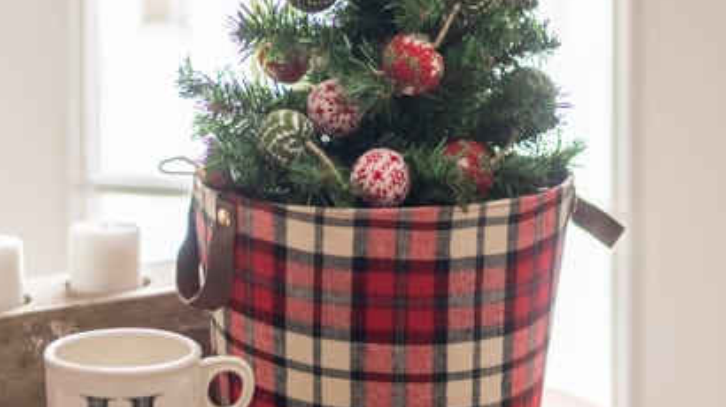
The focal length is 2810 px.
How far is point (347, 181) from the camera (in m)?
1.632
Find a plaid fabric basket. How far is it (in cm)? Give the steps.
Position in the image: (385, 331)
Edges: (179, 282), (544, 345)
Span in pixels = sqrt((544 - 179)^2 + (345 - 282)^2) = 370 px
Real span: about 21.4 cm
Depth = focal length * real span / span in pixels = 2810 * 21.4 / 370 = 162.5 cm
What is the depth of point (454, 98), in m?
1.663
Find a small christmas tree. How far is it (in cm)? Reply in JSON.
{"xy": [386, 6], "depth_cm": 167.0}
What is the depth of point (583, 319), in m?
2.421
